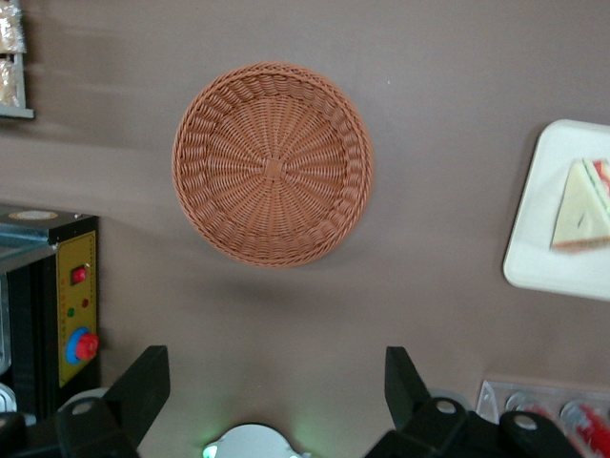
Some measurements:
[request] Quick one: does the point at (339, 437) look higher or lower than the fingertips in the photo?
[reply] lower
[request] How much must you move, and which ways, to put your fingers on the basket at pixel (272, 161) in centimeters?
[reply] 4.0 cm left; 9.4 cm up; 42.9 cm forward
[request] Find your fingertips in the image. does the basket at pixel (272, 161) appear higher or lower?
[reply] higher
